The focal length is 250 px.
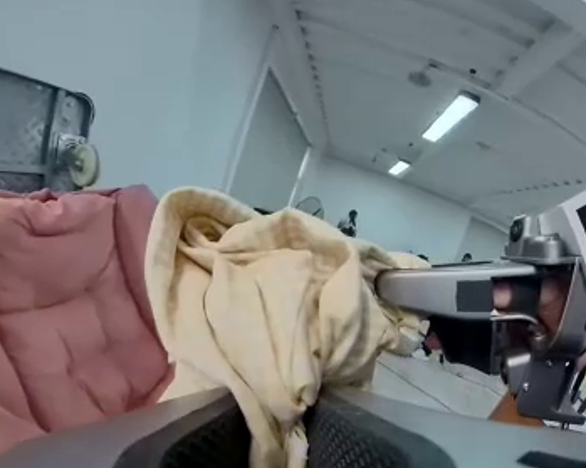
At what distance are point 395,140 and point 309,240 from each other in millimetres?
5069

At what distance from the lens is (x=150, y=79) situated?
111.6 cm

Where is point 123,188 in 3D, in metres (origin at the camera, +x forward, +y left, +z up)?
(0.646, 0.485, 0.141)

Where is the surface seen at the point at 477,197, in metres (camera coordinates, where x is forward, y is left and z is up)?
(4.965, -4.045, 0.884)

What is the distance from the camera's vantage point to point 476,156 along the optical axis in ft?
11.764

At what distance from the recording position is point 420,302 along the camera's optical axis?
0.479 feet

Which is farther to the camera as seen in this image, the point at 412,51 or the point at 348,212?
the point at 348,212

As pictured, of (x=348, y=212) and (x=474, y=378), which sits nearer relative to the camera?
(x=474, y=378)

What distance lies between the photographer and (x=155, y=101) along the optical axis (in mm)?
1209

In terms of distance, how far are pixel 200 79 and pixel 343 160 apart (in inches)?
169.93

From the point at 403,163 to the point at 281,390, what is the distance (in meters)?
5.296

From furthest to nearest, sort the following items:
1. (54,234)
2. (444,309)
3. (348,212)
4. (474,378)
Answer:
(348,212) > (474,378) > (54,234) > (444,309)

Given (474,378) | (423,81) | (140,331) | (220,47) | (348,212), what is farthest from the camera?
(348,212)

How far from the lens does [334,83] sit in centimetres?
334.2

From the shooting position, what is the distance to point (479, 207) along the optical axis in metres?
5.059

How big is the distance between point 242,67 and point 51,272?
6.996 ft

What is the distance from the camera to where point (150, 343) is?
22.54 inches

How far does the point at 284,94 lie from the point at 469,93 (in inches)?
87.37

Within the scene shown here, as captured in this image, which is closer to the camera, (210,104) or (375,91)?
(210,104)

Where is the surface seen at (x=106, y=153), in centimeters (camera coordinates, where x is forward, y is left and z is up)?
(102.7, 87.9, 40.7)

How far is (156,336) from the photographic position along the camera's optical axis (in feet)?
1.972

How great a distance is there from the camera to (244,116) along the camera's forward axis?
2249 mm

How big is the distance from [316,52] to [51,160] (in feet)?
10.003
